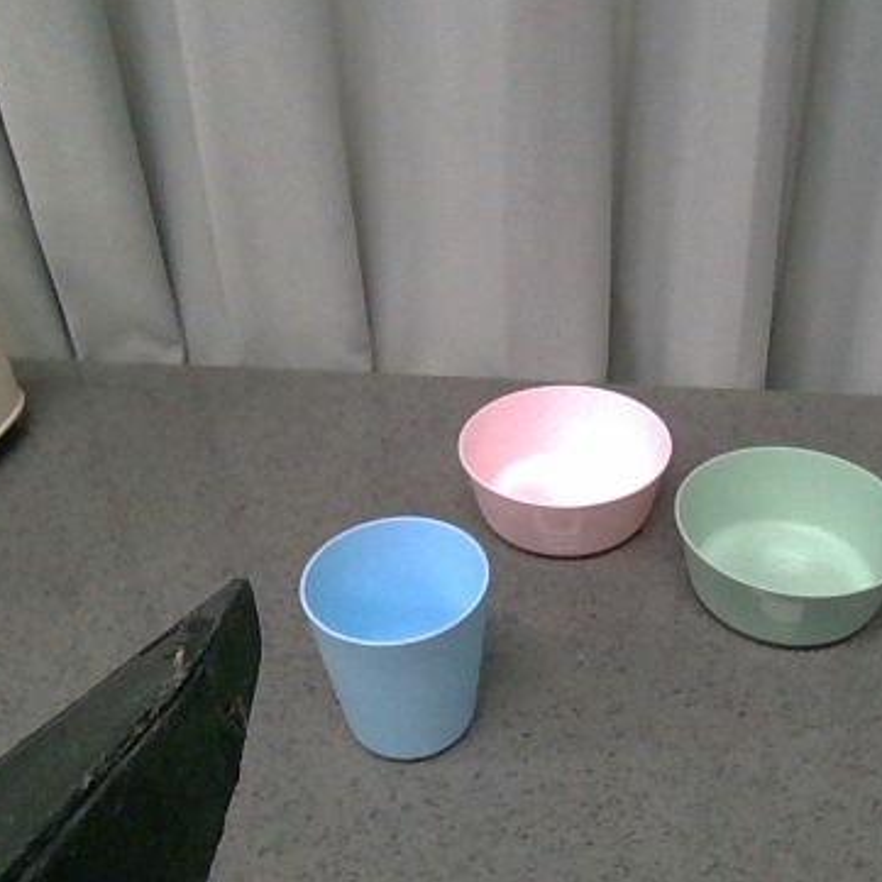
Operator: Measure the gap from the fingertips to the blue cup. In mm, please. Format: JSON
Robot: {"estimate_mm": 352}
